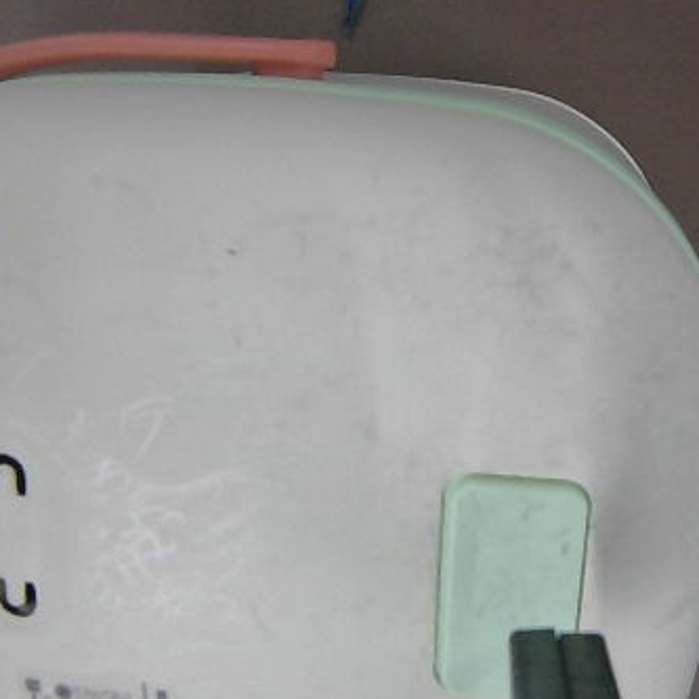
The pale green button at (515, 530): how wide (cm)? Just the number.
2.5

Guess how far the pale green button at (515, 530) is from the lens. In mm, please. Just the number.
169

